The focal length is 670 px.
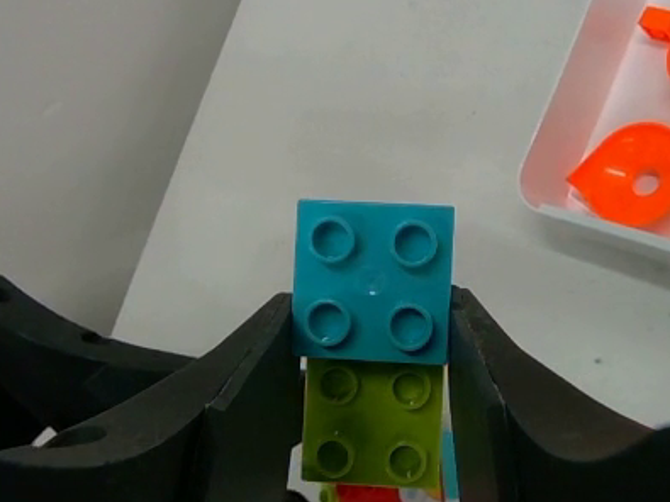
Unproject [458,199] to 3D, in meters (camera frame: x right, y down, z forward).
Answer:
(0.070, -0.029, 0.372)

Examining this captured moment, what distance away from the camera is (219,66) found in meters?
0.63

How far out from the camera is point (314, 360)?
0.470 feet

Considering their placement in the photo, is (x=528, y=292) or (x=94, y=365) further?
(x=528, y=292)

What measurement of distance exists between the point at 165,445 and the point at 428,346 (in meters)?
0.07

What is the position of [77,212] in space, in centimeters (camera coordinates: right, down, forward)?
(-25.0, -3.8, 67.8)

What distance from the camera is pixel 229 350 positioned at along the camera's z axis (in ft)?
0.36

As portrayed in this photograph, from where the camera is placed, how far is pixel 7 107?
617mm

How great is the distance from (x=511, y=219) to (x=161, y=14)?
1.568ft

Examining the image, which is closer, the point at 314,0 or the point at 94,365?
the point at 94,365

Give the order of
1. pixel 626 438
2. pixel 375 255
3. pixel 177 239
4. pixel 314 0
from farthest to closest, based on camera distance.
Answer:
pixel 177 239 > pixel 314 0 > pixel 375 255 > pixel 626 438

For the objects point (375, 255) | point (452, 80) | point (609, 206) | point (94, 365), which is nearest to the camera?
point (375, 255)

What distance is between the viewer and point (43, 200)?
0.66 metres

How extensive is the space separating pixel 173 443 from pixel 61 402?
15.0 centimetres

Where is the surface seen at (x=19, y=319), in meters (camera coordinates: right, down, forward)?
(-0.094, 0.020, 0.211)

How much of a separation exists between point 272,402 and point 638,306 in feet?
0.72

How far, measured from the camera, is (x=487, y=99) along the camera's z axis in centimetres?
37.5

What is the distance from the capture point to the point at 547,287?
0.32 metres

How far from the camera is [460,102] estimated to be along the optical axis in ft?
1.28

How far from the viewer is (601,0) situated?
11.44 inches

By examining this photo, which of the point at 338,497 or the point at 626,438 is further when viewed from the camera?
the point at 338,497

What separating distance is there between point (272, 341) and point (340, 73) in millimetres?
401

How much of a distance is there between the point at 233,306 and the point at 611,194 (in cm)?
30.4
